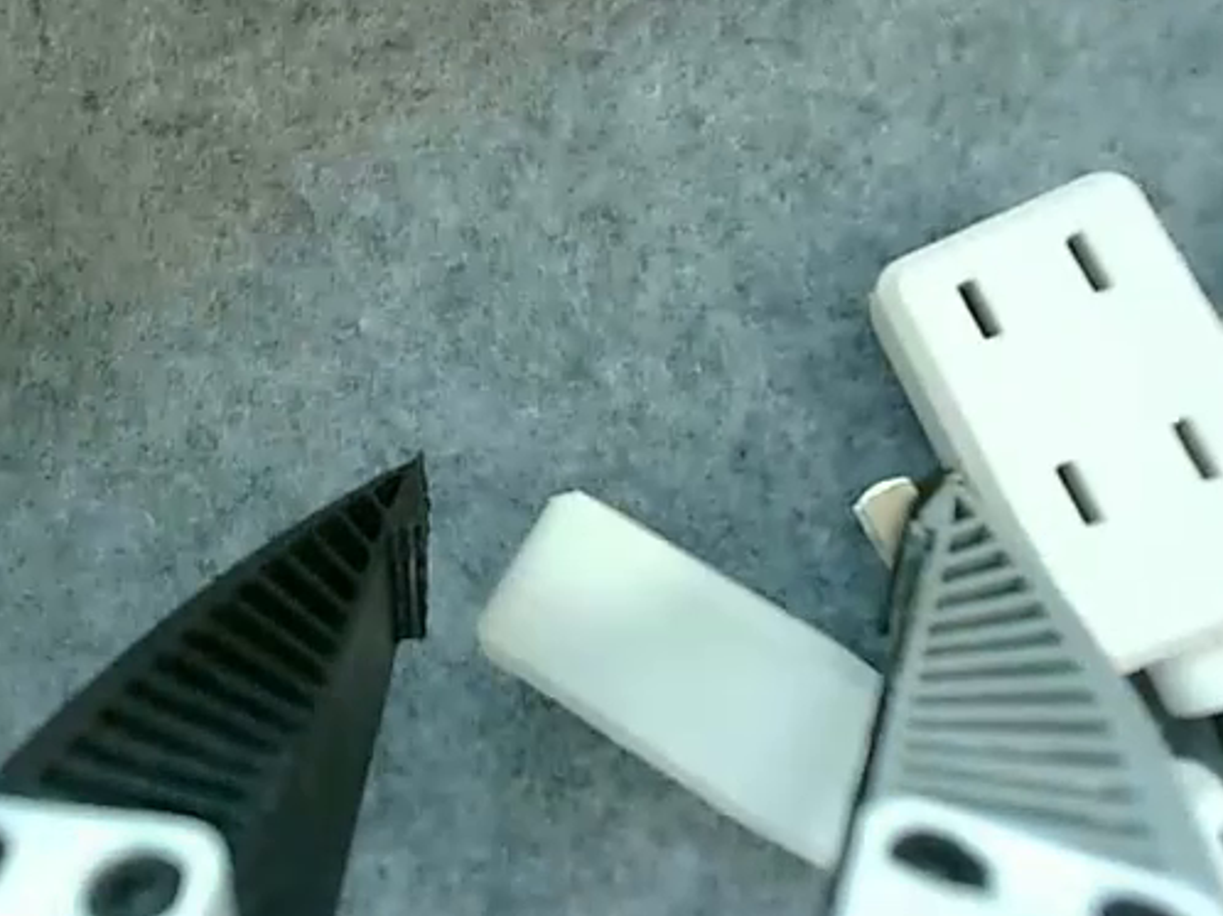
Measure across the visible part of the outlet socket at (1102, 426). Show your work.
Physical size ≈ 4.7 cm
Opposite edges: (998, 218), (1210, 642)
Size in pixels = √((1210 - 998)² + (642 - 218)²) = 474 px
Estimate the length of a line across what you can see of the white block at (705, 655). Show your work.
Physical size ≈ 2.0 cm
Opposite edges: (644, 759), (746, 589)
Size in pixels = √((746 - 644)² + (759 - 589)²) = 198 px
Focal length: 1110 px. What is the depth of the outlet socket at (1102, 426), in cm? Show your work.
Depth = focal length × physical size / size in pixels = 1110 × 4.7 / 474 = 11.0 cm
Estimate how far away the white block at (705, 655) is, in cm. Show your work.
Depth = focal length × physical size / size in pixels = 1110 × 2.0 / 198 = 11.2 cm
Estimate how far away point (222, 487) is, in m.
0.16
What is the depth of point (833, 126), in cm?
14.7
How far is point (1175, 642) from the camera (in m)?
0.11
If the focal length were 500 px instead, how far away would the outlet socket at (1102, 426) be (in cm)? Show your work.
Depth = focal length × physical size / size in pixels = 500 × 4.7 / 474 = 5.0 cm
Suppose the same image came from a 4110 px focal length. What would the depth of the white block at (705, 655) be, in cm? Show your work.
Depth = focal length × physical size / size in pixels = 4110 × 2.0 / 198 = 41.5 cm
